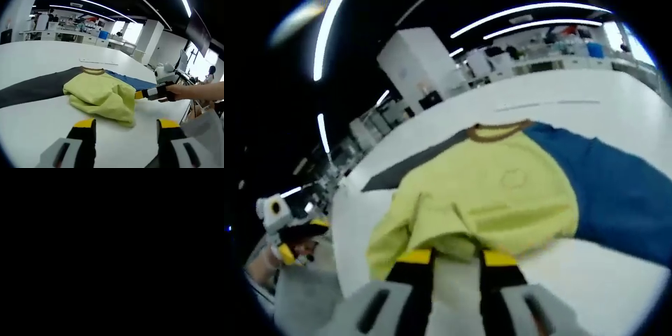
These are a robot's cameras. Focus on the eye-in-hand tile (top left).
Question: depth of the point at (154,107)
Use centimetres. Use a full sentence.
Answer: From the lens, the point at (154,107) is about 35 cm away.

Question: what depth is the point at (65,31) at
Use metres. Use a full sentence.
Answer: The distance between the lens and the point at (65,31) is 2.06 m.

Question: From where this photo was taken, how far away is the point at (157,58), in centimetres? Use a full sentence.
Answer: In this image, the depth of the point at (157,58) is roughly 469 cm.

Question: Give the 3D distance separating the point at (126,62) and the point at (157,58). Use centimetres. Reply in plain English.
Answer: Straight-line distance, the point at (126,62) to the point at (157,58): 479 cm.

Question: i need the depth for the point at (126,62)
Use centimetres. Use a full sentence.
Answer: The camera is separated from the point at (126,62) by 82 cm.

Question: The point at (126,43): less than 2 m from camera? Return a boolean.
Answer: False

